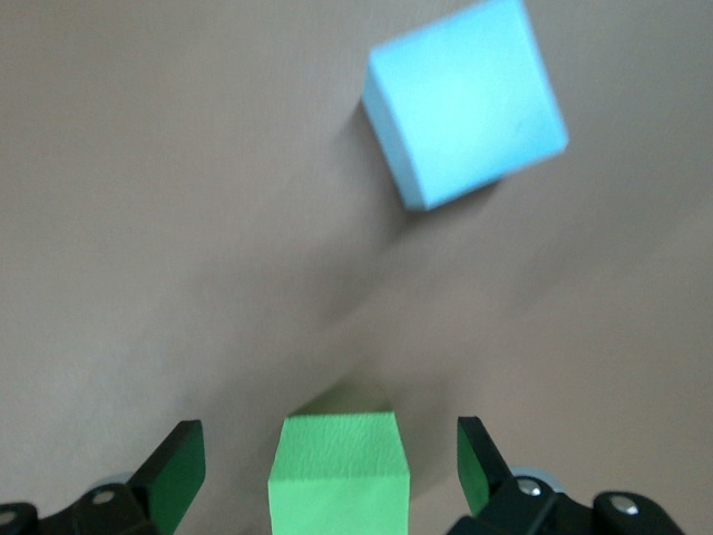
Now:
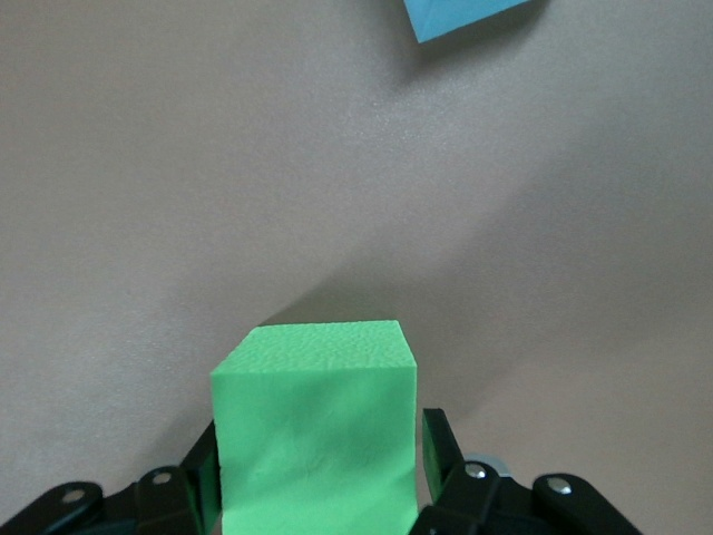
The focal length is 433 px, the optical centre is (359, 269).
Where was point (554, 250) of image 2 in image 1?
[508, 355]
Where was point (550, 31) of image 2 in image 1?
[502, 197]
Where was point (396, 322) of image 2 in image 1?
[392, 416]
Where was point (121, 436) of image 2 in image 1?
hidden
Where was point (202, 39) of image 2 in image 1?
[240, 210]
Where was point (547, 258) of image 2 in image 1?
[503, 361]
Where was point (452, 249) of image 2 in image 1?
[433, 357]
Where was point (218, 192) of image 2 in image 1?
[256, 321]
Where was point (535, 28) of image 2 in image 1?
[491, 195]
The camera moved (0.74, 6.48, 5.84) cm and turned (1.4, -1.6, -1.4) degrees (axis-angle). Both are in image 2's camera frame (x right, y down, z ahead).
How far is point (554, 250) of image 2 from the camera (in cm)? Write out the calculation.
Match in image 1: (508, 355)
Lens distortion: small
With the camera's turn undone = (508, 355) rotated by (-1.4, 1.6, 1.4) degrees = (520, 371)
Disparity in y = 371 - 250 = 121 px
Pixels from centre = 371 - 269 = 102 px
Depth = (focal length * move down - pixels from centre * move ahead) / disparity = (433 * 6.48 - 102 * 5.84) / 121 = (2805.84 - 595.68) / 121 = 2210.16 / 121 = 18.3 cm
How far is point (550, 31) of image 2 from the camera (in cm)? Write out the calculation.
Match in image 1: (502, 197)
Lens distortion: small
With the camera's turn undone = (502, 197) rotated by (-1.4, 1.6, 1.4) degrees = (517, 211)
Disparity in y = 211 - 31 = 180 px
Pixels from centre = 211 - 269 = -58 px
Depth = (focal length * move down - pixels from centre * move ahead) / disparity = (433 * 6.48 - (-58) * 5.84) / 180 = (2805.84 - (-338.72)) / 180 = 3144.56 / 180 = 17.5 cm
